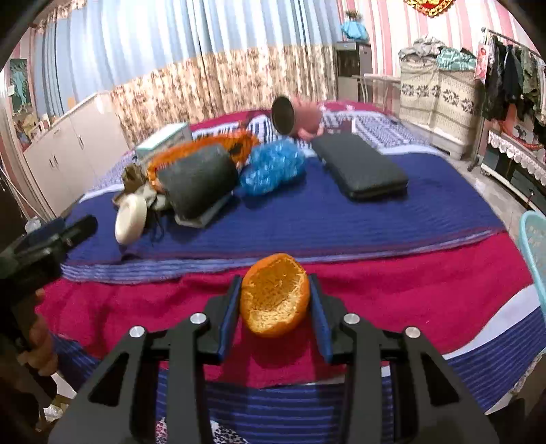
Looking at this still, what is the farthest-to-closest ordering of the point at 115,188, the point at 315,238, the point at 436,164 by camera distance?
the point at 115,188 → the point at 436,164 → the point at 315,238

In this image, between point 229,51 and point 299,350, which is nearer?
point 299,350

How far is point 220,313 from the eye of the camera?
0.270 feet

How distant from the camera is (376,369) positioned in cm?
4.8

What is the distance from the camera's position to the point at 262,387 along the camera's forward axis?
93 mm

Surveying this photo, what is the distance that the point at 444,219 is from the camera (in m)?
0.161

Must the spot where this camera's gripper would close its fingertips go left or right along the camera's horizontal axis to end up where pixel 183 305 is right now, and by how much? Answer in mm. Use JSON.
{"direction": "left", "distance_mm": 70}

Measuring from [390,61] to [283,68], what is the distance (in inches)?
53.20

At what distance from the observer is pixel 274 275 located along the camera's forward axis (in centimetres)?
10.9

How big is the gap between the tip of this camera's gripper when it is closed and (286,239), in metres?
0.052

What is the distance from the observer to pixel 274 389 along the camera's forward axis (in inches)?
3.60

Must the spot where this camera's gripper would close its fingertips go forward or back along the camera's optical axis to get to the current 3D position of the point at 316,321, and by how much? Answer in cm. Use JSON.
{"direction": "back", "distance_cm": 4.4}

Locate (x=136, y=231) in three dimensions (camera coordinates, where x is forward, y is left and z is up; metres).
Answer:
(0.188, 0.145, -0.008)

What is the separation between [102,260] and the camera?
0.186 meters

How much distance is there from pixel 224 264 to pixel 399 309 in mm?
135

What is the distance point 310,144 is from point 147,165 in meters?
0.244

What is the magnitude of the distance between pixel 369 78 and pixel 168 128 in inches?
92.51

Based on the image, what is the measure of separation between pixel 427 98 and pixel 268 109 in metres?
1.780

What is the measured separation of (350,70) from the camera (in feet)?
6.612

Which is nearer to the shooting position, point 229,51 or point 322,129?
point 322,129

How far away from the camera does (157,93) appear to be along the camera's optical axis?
1.639m

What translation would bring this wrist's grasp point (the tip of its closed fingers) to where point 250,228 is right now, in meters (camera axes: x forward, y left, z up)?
(0.062, 0.022, 0.032)

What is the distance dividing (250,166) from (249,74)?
2.429m

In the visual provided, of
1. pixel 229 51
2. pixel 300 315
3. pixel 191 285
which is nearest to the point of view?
pixel 300 315

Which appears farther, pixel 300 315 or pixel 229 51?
pixel 229 51

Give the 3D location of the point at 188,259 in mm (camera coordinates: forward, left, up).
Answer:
(170, 74, -30)

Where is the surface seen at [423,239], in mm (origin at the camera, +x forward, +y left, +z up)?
(149, -130, -13)
